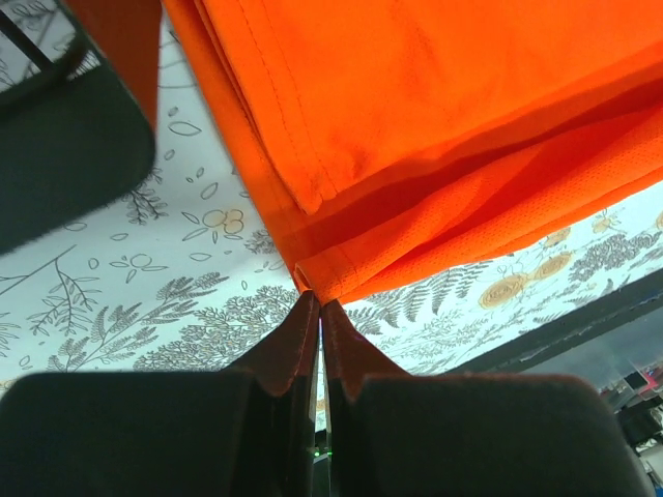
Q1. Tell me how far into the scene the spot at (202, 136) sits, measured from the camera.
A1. 13.8 centimeters

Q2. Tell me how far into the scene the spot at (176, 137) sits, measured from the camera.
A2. 13.5 centimeters

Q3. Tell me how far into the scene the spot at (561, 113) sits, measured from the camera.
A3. 17.8 centimeters

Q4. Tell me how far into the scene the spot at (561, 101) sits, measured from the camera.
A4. 17.6 centimeters

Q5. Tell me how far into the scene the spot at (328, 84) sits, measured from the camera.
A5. 13.4 centimeters

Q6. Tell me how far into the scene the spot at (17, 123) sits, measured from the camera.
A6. 8.2 centimeters

